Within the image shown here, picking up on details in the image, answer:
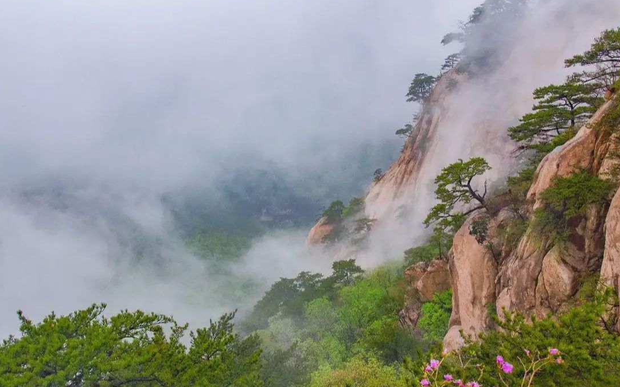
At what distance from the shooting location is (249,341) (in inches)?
991

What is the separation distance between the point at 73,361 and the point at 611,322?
23.3m

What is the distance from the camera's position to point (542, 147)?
1076 inches

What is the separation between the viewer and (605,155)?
18.2 m

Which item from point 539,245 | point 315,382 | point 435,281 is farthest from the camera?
point 435,281

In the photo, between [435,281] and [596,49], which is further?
[435,281]

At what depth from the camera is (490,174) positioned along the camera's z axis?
1953 inches

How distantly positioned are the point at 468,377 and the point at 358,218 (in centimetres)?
6451

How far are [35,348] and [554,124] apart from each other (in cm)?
3475

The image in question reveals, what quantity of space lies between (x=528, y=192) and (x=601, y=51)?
9.24 m

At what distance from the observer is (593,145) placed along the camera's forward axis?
19.3 meters

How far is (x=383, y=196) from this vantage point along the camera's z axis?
75.2 metres

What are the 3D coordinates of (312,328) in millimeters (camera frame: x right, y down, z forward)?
(370, 16961, 45153)

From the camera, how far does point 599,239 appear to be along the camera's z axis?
711 inches

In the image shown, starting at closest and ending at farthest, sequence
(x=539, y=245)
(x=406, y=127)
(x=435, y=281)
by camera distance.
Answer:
1. (x=539, y=245)
2. (x=435, y=281)
3. (x=406, y=127)

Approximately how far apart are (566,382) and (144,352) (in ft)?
57.2

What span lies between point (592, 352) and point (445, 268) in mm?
28904

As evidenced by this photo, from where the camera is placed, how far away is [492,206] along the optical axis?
29794 mm

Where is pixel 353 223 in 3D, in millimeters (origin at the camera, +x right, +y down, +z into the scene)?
(9483, 6523, 78820)

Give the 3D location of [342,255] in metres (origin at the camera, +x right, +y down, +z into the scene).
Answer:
(6.68, 12.78, 73.82)

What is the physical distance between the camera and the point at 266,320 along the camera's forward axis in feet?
198

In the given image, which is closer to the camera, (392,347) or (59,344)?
(59,344)

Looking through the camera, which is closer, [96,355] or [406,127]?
[96,355]
